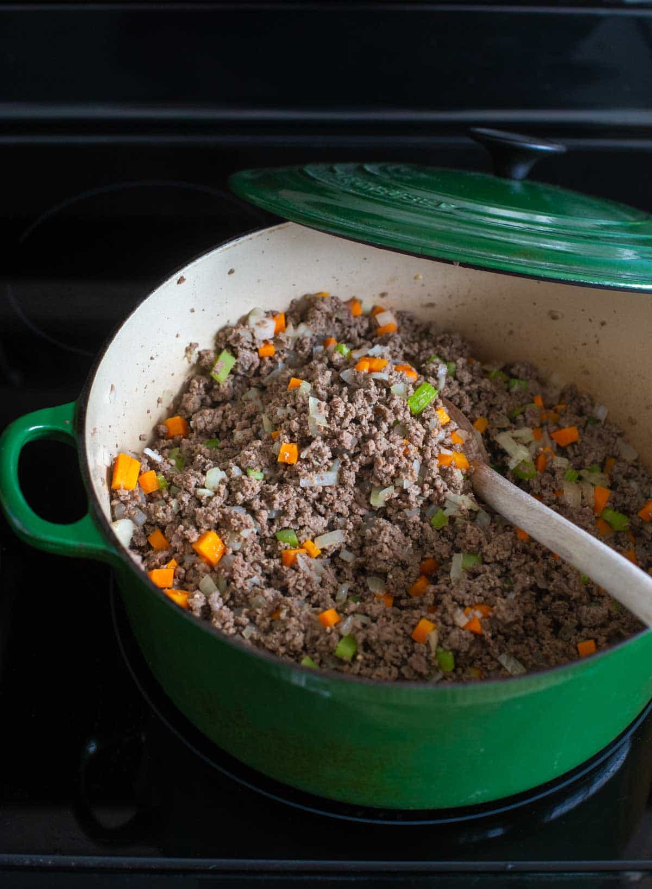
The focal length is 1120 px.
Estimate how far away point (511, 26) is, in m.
0.656
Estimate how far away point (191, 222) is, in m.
0.732
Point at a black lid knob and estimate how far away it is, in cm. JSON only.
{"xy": [513, 151], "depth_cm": 58.5}
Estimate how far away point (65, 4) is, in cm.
64.5
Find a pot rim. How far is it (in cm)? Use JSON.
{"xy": [235, 639], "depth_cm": 45.0}
